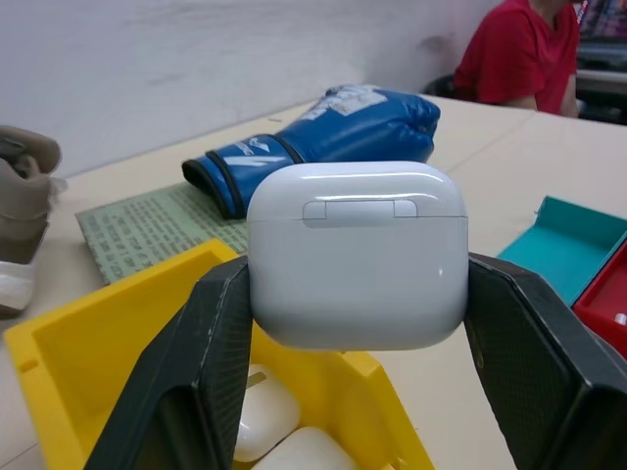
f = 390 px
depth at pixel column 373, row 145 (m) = 0.396
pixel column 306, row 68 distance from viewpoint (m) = 0.814
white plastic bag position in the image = No white plastic bag in view
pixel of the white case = column 358, row 253
